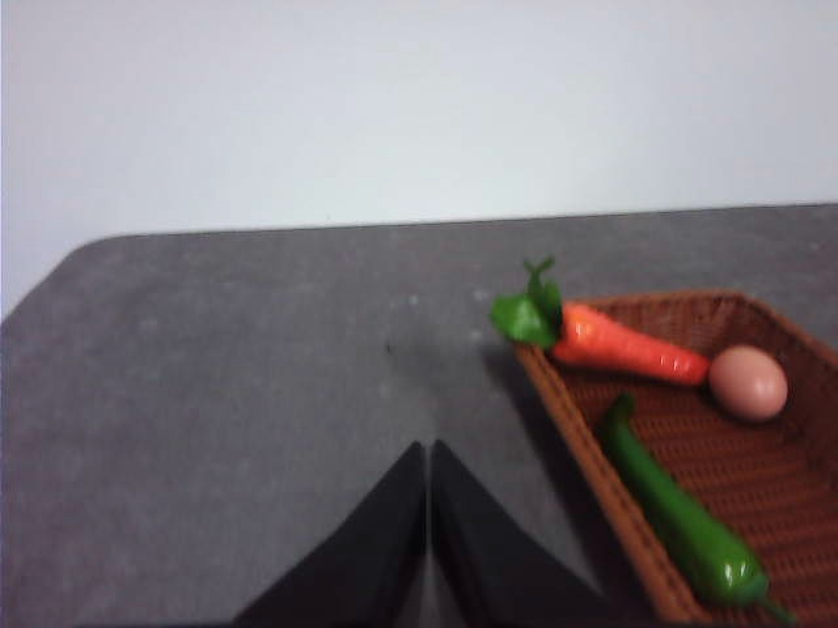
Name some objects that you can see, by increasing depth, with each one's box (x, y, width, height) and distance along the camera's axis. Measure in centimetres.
1. brown tray: [516, 290, 322, 337], 34.6 cm
2. brown egg: [708, 345, 80, 78], 37.7 cm
3. orange carrot: [550, 302, 160, 84], 38.9 cm

